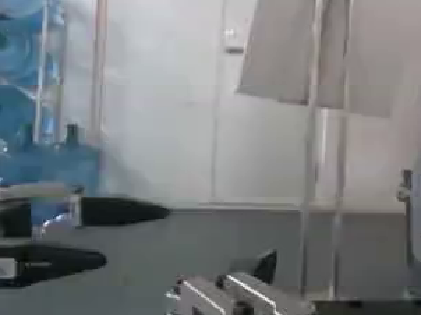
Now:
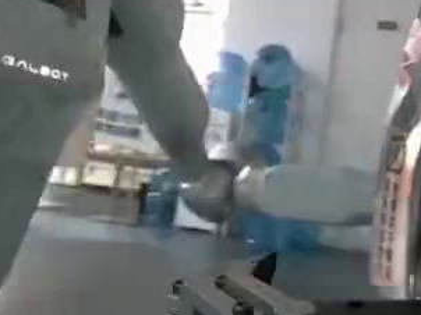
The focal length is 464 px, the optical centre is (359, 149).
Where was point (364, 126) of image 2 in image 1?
[150, 66]
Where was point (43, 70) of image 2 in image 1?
out of view
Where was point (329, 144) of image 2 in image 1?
[106, 88]
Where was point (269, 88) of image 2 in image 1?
[8, 15]
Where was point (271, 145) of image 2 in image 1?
[18, 91]
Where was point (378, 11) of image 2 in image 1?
out of view
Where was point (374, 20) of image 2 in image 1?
out of view
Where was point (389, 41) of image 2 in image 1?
out of view
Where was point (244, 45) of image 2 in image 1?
out of view
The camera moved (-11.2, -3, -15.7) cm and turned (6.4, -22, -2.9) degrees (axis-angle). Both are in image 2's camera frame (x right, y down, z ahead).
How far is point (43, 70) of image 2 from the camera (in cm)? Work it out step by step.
Match in image 1: out of view, so can't triangulate
Depth ≈ 26.8 cm
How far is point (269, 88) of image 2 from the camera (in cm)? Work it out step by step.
Match in image 1: (8, 15)
Lens distortion: too large to triangulate
Depth ≈ 233.5 cm
